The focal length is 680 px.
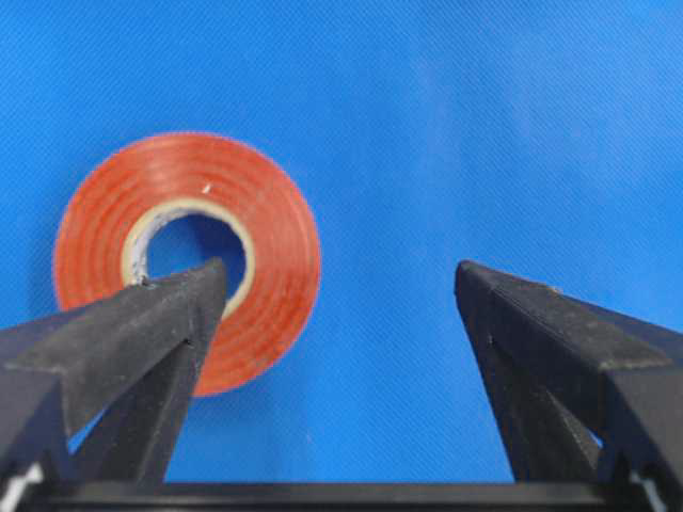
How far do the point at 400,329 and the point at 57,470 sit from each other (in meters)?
0.143

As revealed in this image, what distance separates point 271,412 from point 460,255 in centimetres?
7.9

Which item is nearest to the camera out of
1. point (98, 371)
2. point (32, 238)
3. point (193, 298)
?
point (98, 371)

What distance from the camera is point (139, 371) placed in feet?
0.371

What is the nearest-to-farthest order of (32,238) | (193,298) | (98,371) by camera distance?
(98,371)
(193,298)
(32,238)

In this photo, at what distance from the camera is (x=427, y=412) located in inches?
8.57

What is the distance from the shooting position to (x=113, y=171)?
0.634 feet

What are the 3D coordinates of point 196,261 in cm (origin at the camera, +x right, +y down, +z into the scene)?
(-4.2, 0.3, 21.4)

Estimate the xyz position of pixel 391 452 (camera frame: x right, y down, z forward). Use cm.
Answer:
(2.0, 6.4, 21.6)

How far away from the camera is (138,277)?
0.650ft

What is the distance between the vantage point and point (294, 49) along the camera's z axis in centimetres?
22.1

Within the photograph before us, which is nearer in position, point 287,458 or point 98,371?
point 98,371

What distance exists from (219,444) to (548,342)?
13.1 centimetres

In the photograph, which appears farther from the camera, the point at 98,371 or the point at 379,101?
the point at 379,101

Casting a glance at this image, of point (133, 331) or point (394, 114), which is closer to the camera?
point (133, 331)

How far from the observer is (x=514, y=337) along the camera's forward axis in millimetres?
125

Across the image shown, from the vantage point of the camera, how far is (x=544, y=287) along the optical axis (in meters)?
0.136

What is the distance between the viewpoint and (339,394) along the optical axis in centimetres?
21.5

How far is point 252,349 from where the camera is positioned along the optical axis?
0.195 meters

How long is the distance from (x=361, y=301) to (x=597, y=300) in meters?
0.079

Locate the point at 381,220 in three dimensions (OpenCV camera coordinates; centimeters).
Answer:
(1.7, -1.0, 22.0)

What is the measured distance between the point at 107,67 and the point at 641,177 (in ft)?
0.590

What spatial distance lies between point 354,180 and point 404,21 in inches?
2.21
